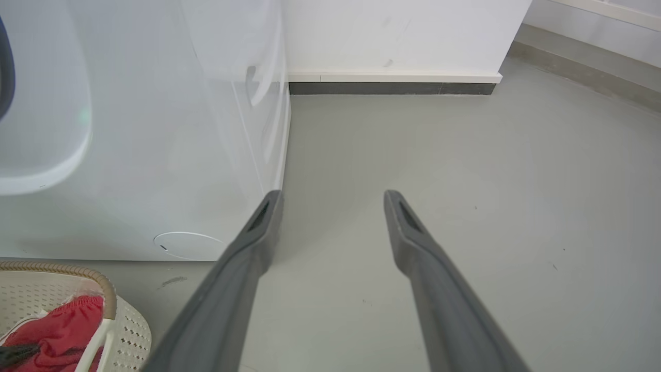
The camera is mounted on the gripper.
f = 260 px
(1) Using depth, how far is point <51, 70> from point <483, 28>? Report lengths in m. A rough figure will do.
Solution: 0.92 m
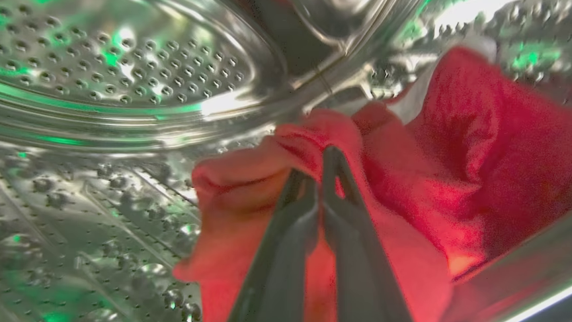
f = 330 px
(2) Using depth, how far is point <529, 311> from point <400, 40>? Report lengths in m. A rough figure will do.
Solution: 0.30 m
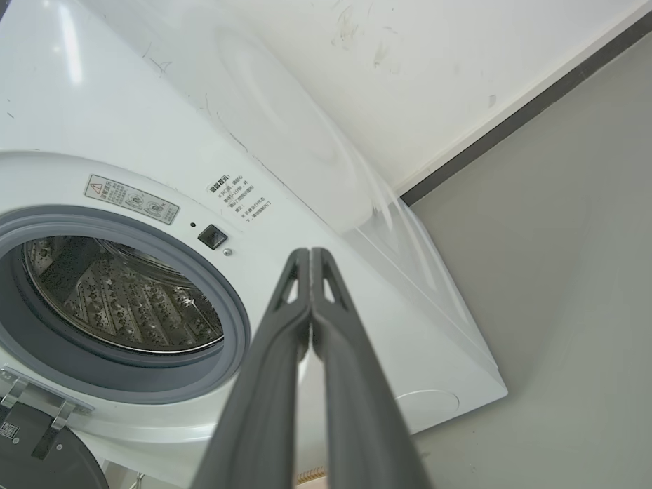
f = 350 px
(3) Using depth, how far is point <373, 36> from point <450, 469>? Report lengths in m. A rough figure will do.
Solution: 0.85 m
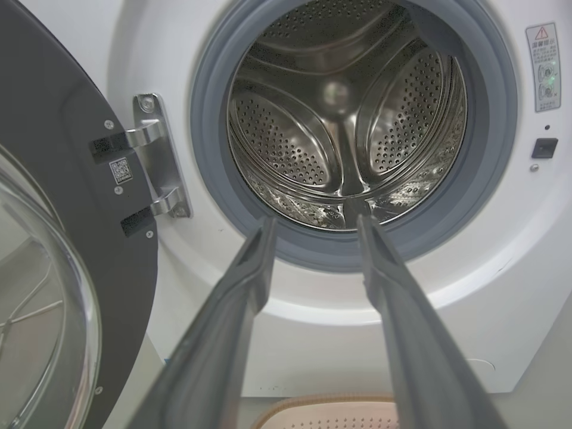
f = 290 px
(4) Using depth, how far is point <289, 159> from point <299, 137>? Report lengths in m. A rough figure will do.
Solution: 0.06 m
